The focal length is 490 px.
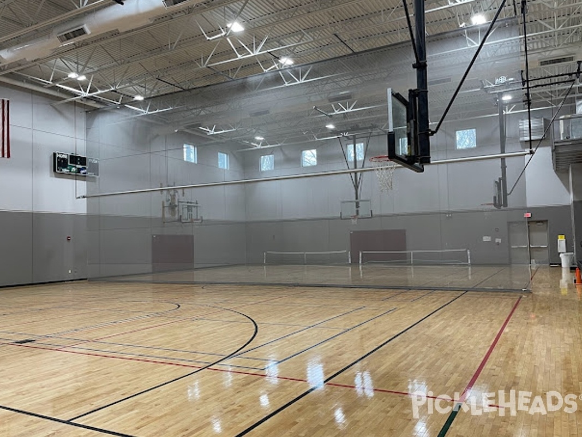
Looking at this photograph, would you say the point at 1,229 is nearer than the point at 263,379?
No

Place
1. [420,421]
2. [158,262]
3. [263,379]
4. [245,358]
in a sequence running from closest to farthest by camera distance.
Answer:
[420,421] < [263,379] < [245,358] < [158,262]

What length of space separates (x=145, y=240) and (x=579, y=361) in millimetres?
16648

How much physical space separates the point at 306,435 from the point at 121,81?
1746 cm

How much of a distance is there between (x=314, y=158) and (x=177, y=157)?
5.38 m

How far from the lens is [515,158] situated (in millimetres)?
14627

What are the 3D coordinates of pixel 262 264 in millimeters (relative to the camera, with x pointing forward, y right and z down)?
(18385, -1096, 1721)

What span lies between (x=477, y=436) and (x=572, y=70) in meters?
19.2

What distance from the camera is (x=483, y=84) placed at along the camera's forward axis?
1369 centimetres

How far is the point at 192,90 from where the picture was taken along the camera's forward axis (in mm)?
17963

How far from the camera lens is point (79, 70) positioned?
1738 centimetres

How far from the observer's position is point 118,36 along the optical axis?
1394 cm

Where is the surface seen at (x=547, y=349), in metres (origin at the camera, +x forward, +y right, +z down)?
(6.21, 3.23, 1.65)

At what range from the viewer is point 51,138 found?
19.9 meters

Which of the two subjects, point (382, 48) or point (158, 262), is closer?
point (382, 48)

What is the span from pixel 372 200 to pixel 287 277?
160 inches

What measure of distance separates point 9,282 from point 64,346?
13.2m

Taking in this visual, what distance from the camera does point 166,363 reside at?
5.88 m

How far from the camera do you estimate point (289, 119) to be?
16691 mm

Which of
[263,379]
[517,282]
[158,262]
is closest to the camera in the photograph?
[263,379]

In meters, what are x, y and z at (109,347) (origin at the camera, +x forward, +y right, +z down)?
(6.96, -2.62, 1.85)

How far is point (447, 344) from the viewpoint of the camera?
6623 mm

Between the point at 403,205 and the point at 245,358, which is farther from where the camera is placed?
the point at 403,205
